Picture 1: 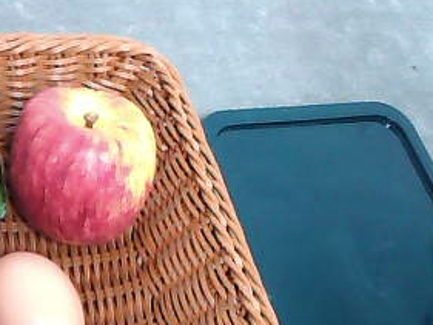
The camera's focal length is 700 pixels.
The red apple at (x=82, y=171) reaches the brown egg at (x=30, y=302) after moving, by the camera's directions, 2.1 cm to the left, 5.7 cm down and 1.1 cm back.
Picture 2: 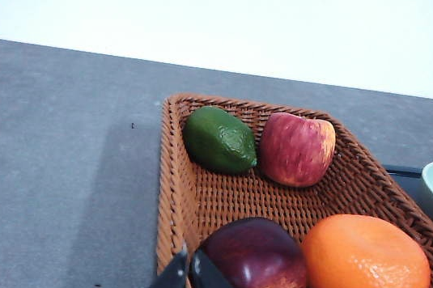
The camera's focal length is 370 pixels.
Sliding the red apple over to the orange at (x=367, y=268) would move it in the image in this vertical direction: down.
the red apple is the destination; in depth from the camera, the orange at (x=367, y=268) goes farther
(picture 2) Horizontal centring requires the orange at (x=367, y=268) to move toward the left.
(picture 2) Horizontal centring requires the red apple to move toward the left.
